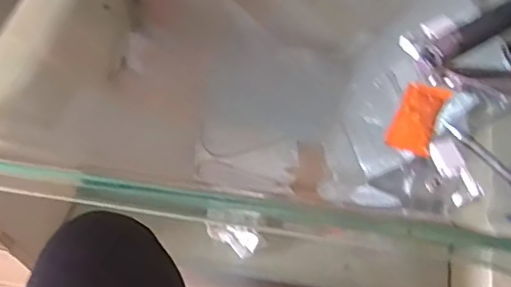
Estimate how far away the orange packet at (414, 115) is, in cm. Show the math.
Opposite edges: (430, 85), (403, 152)
Real span ≈ 6.3 cm
Apparent span = √((430 - 403)² + (152 - 85)²) = 72 px
Focal length ≈ 530 px
Distance from the camera = focal length · real span / apparent span = 530 · 6.3 / 72 = 46.4 cm
